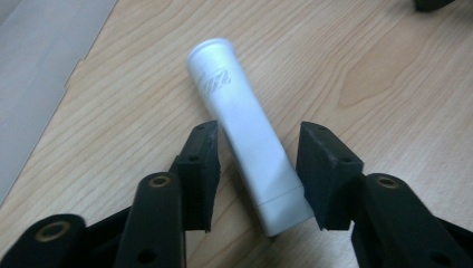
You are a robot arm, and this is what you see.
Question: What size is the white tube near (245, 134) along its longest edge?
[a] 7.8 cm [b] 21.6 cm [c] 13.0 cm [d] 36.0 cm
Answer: a

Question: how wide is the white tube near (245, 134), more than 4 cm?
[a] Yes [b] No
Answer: b

